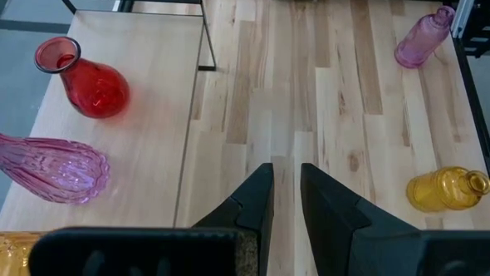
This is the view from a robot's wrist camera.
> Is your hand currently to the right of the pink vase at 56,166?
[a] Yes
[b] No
[a]
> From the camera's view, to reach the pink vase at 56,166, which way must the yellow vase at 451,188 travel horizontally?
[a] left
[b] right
[a]
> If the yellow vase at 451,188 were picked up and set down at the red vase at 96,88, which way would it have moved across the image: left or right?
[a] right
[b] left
[b]
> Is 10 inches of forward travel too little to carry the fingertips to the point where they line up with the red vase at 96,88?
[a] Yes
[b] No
[b]
